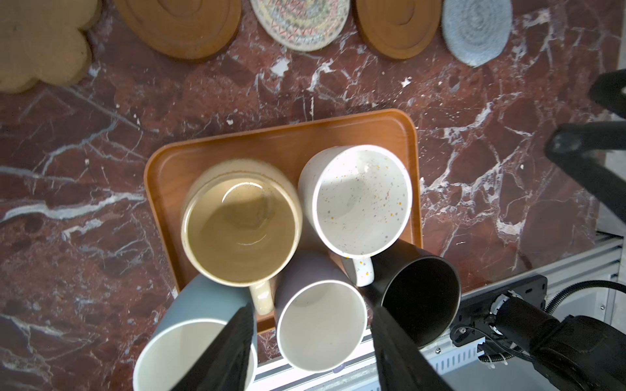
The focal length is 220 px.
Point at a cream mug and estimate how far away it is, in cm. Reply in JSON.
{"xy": [242, 210], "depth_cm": 25.1}
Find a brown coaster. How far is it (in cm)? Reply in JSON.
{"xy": [398, 25], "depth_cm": 25.5}
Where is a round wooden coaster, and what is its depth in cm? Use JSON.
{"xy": [187, 29], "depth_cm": 20.7}
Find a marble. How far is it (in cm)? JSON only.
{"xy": [88, 294], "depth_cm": 23.0}
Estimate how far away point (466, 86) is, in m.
0.300
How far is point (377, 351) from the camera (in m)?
0.088
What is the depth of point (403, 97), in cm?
28.0
